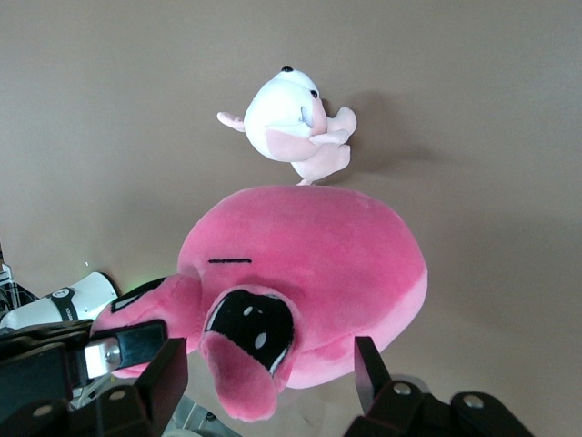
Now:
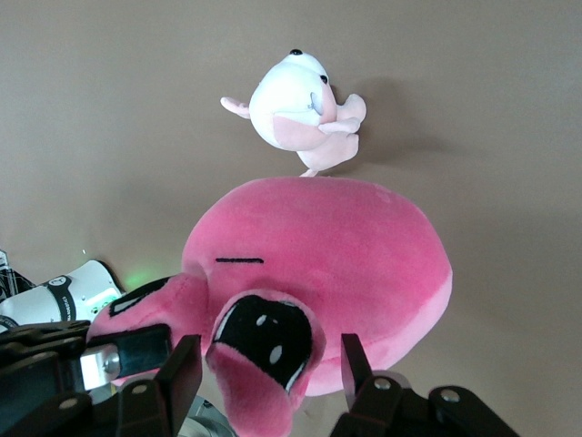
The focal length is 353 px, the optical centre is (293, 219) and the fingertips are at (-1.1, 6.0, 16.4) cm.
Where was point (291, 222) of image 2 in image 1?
[277, 225]
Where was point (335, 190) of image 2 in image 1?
[317, 197]
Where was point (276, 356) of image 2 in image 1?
[261, 342]
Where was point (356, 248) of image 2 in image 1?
[336, 248]
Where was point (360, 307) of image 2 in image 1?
[339, 301]
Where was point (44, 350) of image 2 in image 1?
[52, 341]
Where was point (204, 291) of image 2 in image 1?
[197, 290]
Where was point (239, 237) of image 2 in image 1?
[230, 240]
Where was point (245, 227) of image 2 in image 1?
[235, 230]
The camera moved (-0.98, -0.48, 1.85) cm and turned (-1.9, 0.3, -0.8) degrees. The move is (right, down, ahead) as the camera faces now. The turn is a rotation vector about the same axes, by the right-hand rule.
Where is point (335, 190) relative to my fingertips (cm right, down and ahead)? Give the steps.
Match in image 1: (317, 197)
Lens distortion: small
Corrected for the turn = (317, 197) rotated by (1.9, -0.3, 0.8) degrees = (316, 186)
Shift in x = 316 - 335 = -19 px
Pixels from centre = 316 - 293 = 23 px
Depth = (focal length · move right - pixels from centre · move ahead) / shift = (353 · (-0.98) - 23 · 1.85) / (-19) = (-345.94 - 42.55) / (-19) = -388.49 / (-19) = 20.4 cm
Right of the camera = (x - centre x) · depth / focal length = (335 - 293) · 20.4 / 353 = 2.4 cm
Down from the camera = (y - centre y) · depth / focal length = (190 - 219) · 20.4 / 353 = -1.7 cm
Offset = (right, down, depth) - fingertips = (2.4, -1.7, 20.4) - (-1.1, 6.0, 16.4) = (3.5, -7.7, 4.0) cm
Between the fingers? no
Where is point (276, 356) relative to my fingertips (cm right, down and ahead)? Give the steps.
Match in image 1: (261, 342)
Lens distortion: small
Corrected for the turn = (261, 342) rotated by (1.9, -0.3, 0.8) degrees = (258, 329)
Shift in y = 329 - 356 = -27 px
Pixels from centre = 329 - 219 = 110 px
Depth = (focal length · move down - pixels from centre · move ahead) / shift = (353 · (-0.48) - 110 · 1.85) / (-27) = (-169.44 - 203.5) / (-27) = -372.94 / (-27) = 13.8 cm
Right of the camera = (x - centre x) · depth / focal length = (276 - 293) · 13.8 / 353 = -0.7 cm
Down from the camera = (y - centre y) · depth / focal length = (356 - 219) · 13.8 / 353 = 5.4 cm
Offset = (right, down, depth) - fingertips = (-0.7, 5.4, 13.8) - (-1.1, 6.0, 16.4) = (0.4, -0.6, -2.6) cm
Between the fingers? yes
